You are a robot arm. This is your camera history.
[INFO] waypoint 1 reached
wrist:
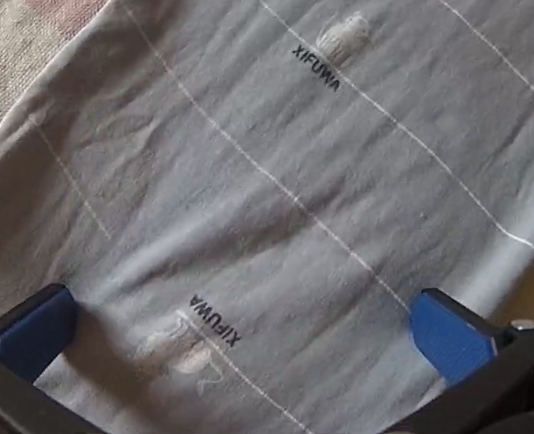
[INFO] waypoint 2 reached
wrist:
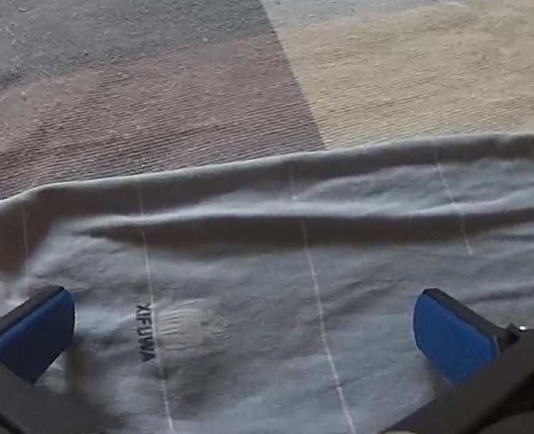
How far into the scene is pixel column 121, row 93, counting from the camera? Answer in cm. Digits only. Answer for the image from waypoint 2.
19.8
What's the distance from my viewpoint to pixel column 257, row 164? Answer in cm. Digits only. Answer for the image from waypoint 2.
18.3
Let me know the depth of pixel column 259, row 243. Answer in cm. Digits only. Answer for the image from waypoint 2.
17.3
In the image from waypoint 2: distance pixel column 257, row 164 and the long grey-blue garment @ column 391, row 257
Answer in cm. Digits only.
5.6
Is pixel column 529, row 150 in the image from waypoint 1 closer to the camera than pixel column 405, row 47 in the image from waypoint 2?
yep
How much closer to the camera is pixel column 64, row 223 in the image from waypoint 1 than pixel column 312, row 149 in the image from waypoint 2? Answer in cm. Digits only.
4.3
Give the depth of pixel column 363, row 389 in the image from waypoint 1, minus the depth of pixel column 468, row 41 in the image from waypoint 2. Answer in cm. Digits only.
-8.0
